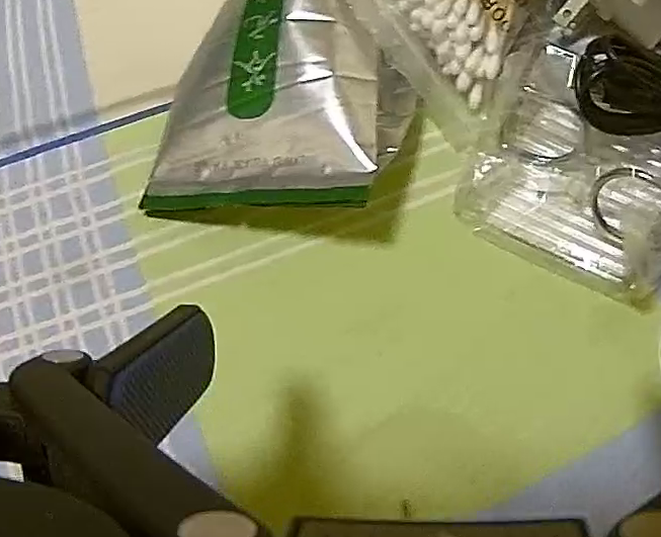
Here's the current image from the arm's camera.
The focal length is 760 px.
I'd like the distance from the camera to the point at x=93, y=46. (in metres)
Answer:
The point at x=93, y=46 sits about 0.283 m away.
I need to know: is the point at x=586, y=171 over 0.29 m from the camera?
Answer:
Nope
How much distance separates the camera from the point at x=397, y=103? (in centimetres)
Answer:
Somewhere near 24.2 cm.
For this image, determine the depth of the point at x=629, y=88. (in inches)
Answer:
Roughly 8.9 in from the viewpoint.
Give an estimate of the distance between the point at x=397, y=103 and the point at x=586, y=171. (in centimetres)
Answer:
I'd say 6.6 cm.
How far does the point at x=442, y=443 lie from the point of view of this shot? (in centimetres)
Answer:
Approximately 21.4 cm.
